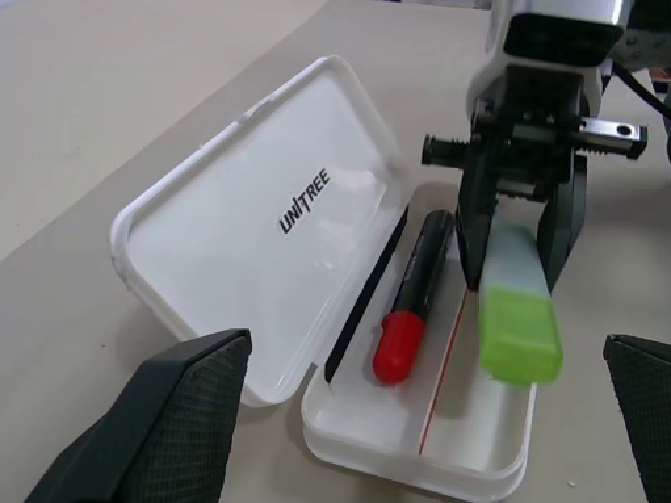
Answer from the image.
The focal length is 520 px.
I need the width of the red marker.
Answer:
1.7 cm
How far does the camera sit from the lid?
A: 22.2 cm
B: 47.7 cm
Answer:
A
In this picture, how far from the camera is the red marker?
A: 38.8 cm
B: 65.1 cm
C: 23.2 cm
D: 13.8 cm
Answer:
C
